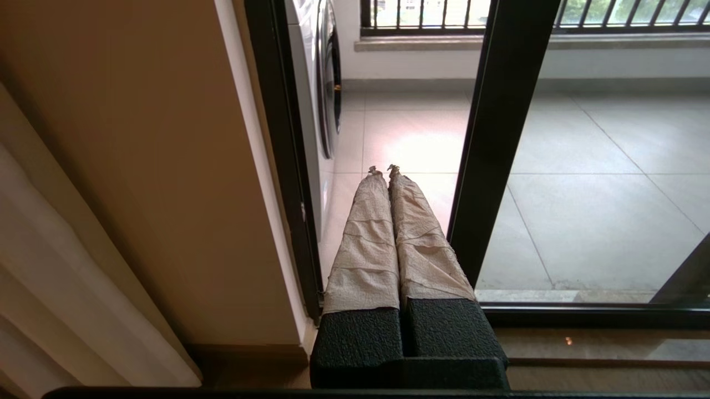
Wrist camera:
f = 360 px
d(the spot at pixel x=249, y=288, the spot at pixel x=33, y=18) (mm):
686
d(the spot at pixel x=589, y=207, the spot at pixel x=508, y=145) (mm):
1249
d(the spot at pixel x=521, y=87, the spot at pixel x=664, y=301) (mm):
975
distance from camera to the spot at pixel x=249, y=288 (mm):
959
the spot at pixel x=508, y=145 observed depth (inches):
26.0
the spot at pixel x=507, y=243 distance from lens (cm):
150.5
